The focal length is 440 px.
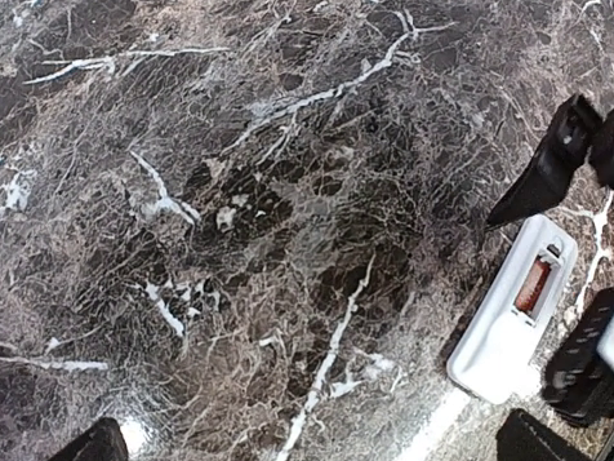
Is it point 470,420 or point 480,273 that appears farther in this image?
point 480,273

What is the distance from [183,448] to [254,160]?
19.2 cm

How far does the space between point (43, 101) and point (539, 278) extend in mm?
385

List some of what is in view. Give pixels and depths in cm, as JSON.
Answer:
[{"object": "remote", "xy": [511, 313], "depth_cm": 26.1}]

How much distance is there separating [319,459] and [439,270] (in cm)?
14.4

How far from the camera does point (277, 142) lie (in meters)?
0.297

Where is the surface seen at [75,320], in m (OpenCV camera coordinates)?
(-0.150, 0.060, 0.257)

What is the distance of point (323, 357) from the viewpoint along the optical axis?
0.266 metres

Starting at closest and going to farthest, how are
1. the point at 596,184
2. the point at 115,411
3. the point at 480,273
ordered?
the point at 115,411
the point at 480,273
the point at 596,184

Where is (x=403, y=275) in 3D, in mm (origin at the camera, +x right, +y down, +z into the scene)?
(62, 29, 282)

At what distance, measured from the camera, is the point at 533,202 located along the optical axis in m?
0.196

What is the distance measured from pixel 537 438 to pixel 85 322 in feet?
0.860

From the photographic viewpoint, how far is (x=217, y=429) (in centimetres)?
25.0

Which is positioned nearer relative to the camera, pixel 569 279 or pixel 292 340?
pixel 292 340

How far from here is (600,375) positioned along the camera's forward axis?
13.9cm

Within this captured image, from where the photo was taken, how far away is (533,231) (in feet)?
0.908

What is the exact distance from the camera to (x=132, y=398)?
249mm

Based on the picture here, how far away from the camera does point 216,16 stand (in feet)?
1.047
